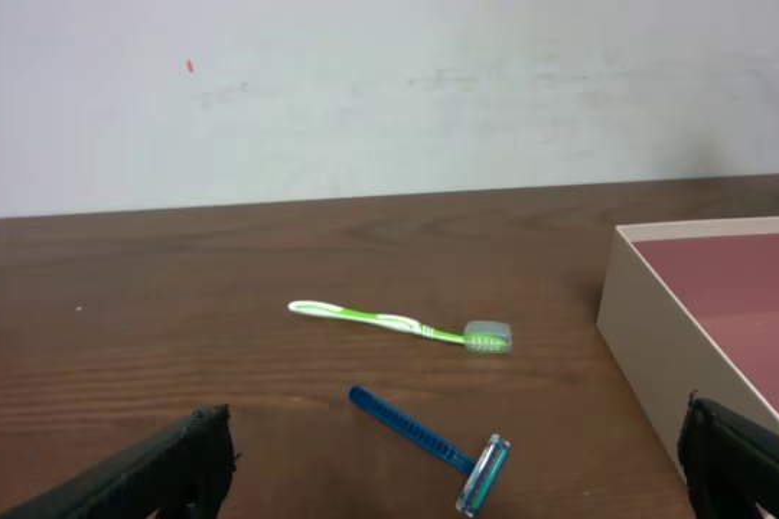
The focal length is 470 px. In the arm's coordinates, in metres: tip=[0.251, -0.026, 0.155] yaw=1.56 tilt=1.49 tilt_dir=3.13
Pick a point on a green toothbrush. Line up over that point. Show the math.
Green toothbrush: pixel (488, 333)
Going straight down, the gripper lands: below the picture
Gap right in the picture: about 0.034 m
Gap up in the picture: about 0.215 m
Picture right, in the arm's axes = (cos(yaw), sin(yaw)) = (cos(1.56), sin(1.56)) = (0.011, 1.000)
Picture up, in the arm's axes = (-sin(yaw), cos(yaw)) = (-1.000, 0.011)
Move = gap right * picture right + gap up * picture up = 0.034 * (0.011, 1.000) + 0.215 * (-1.000, 0.011) = (-0.215, 0.036) m
Target = tip + move = (0.251, -0.026) + (-0.215, 0.036) = (0.036, 0.010) m
Length of the move = sqrt((-0.215)^2 + 0.036^2) = 0.218 m
Lined up already (within 0.02 m)? 0.218 >= 0.02, so no
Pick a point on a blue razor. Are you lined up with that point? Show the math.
Blue razor: pixel (481, 470)
Going straight down, the gripper lands: below the picture
Gap right in the picture: about 0.021 m
Gap up in the picture: about 0.098 m
Picture right, in the arm's axes = (cos(yaw), sin(yaw)) = (cos(1.56), sin(1.56)) = (0.011, 1.000)
Picture up, in the arm's axes = (-sin(yaw), cos(yaw)) = (-1.000, 0.011)
Move = gap right * picture right + gap up * picture up = 0.021 * (0.011, 1.000) + 0.098 * (-1.000, 0.011) = (-0.098, 0.022) m
Target = tip + move = (0.251, -0.026) + (-0.098, 0.022) = (0.153, -0.004) m
Length of the move = sqrt((-0.098)^2 + 0.022^2) = 0.100 m
Lined up (within 0.02 m)? 0.100 >= 0.02, so no
